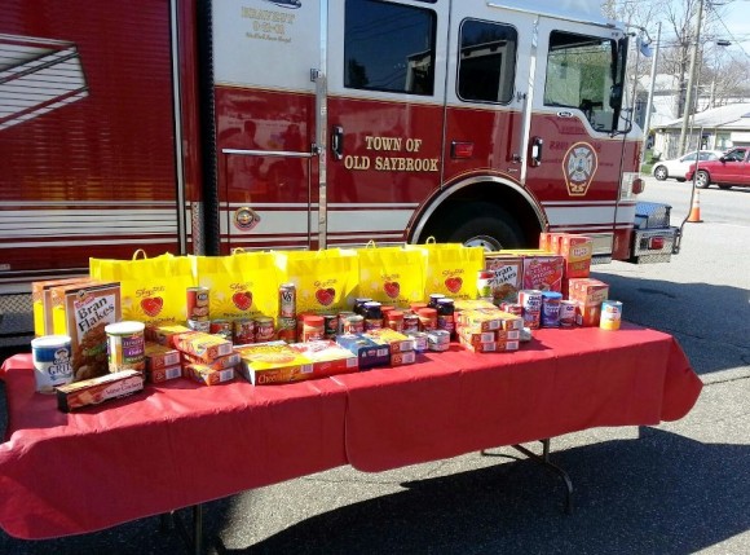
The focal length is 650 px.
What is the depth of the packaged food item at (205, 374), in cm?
224.6
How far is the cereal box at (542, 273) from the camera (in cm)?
329.5
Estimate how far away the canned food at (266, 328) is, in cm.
257.2
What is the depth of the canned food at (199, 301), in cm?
249.2
